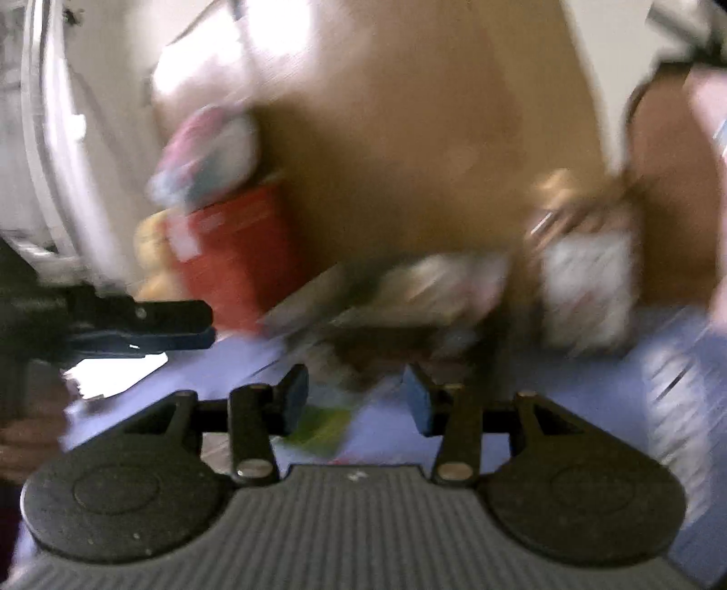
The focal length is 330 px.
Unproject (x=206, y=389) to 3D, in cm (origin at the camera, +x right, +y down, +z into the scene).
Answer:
(-16.7, 11.2, 34.8)

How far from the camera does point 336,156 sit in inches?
15.90

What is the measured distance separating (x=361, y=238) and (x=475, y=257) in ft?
0.594

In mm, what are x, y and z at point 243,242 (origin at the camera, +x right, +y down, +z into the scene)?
(-143, -63, 421)

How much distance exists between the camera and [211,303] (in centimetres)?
48.6

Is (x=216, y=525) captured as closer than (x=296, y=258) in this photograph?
Yes

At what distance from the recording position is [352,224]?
1.455 ft

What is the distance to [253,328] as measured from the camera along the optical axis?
0.447 metres

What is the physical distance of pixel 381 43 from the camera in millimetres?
293

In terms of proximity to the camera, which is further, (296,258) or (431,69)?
(296,258)

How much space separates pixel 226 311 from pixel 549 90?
48.8cm

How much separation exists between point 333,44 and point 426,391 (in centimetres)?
39.2

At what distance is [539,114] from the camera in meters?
0.257

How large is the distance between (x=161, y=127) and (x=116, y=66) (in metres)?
0.322

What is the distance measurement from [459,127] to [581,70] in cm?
14.7

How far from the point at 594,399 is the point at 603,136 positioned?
0.237 meters

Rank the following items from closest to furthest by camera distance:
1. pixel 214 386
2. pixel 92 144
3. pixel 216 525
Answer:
pixel 216 525 < pixel 214 386 < pixel 92 144

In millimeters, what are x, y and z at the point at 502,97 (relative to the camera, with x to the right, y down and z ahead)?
(145, -188, 266)

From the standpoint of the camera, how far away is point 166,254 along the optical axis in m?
0.528

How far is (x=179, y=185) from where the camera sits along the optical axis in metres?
0.376

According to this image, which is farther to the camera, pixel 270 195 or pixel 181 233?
pixel 270 195

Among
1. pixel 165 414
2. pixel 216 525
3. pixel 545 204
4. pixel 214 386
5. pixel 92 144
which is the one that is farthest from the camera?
pixel 92 144

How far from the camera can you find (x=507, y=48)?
236 mm
